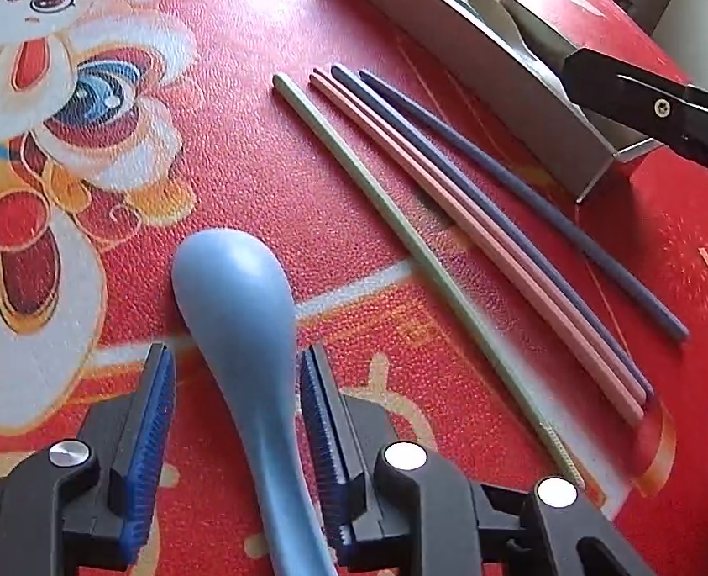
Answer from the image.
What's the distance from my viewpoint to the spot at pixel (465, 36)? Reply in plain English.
Looking through the camera, the spot at pixel (465, 36) is about 0.277 m away.
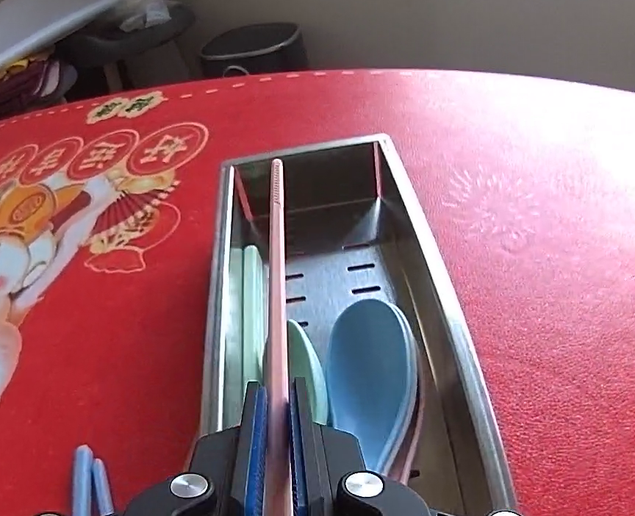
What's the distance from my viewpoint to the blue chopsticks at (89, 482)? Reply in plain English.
Looking through the camera, the blue chopsticks at (89, 482) is about 0.163 m away.
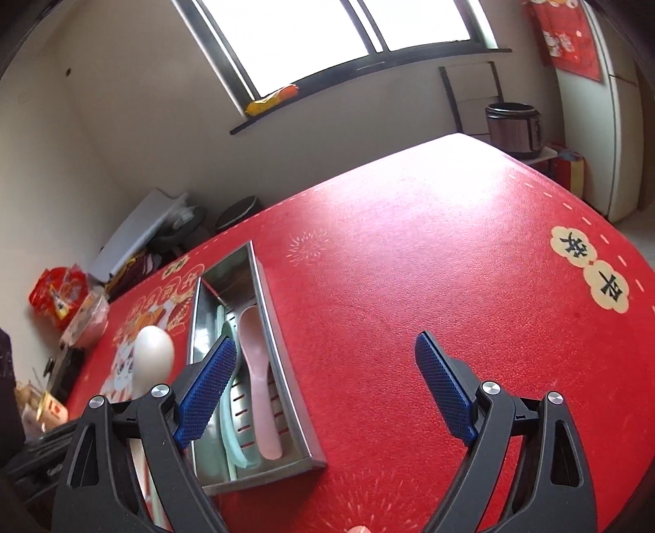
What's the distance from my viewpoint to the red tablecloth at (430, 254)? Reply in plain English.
Looking through the camera, the red tablecloth at (430, 254) is about 0.227 m away.
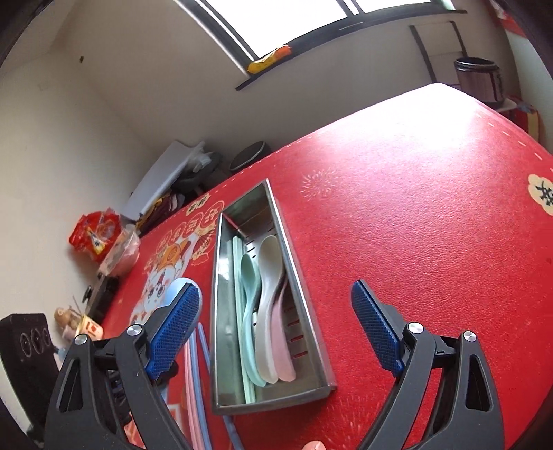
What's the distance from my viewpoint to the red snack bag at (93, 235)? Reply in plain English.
Looking through the camera, the red snack bag at (93, 235) is about 0.706 m away.
